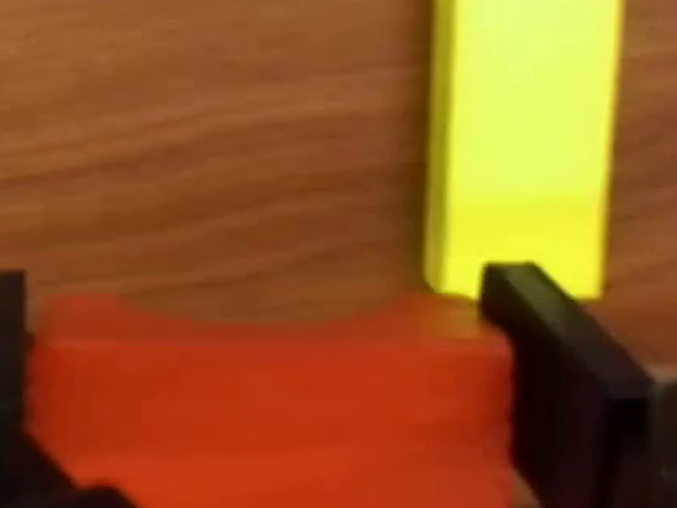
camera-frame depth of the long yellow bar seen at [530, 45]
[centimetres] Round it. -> The long yellow bar seen at [530, 45] sits about 23 cm away.
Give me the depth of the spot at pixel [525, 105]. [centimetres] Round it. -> 24 cm from the camera.
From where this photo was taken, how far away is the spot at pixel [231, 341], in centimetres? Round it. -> 15 cm or so.
